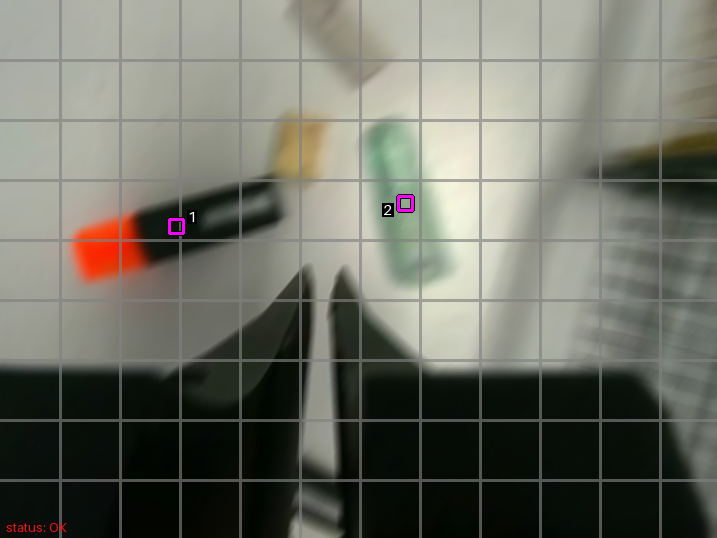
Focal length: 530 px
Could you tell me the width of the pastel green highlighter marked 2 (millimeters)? 31
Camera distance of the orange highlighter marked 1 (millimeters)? 262
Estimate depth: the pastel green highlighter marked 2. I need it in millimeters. 279
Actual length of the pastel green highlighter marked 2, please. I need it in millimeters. 90
